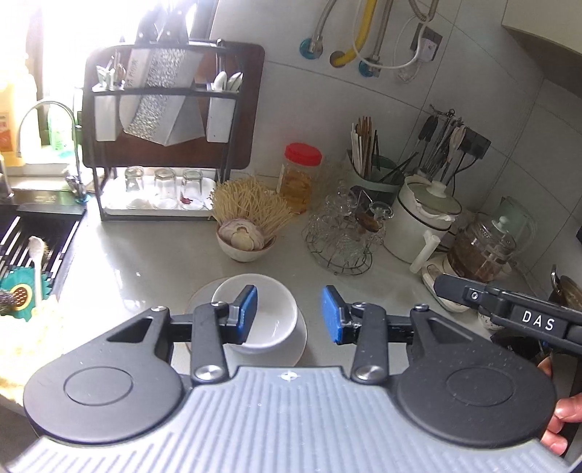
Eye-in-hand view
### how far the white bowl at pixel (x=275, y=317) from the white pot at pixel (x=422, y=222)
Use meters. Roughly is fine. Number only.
0.43

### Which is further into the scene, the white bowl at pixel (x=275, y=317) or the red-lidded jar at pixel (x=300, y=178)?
red-lidded jar

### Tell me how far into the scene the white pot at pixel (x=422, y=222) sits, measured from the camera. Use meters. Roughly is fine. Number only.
0.61

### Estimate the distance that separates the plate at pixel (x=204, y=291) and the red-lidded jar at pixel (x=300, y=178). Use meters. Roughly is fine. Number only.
0.38

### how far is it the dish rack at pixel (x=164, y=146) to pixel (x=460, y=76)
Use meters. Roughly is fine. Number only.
0.86

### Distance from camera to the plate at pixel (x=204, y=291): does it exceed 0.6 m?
no

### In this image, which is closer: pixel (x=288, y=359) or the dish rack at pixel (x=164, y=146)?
pixel (x=288, y=359)

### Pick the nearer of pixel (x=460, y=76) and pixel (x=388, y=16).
pixel (x=388, y=16)

